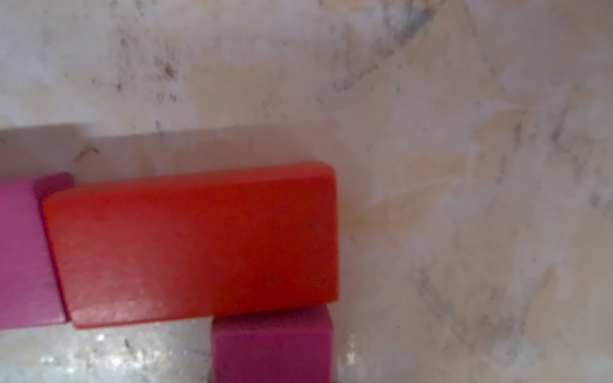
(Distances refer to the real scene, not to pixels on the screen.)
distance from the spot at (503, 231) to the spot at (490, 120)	2.8 centimetres
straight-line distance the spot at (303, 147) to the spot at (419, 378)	7.3 centimetres
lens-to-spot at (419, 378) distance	10.2 centimetres
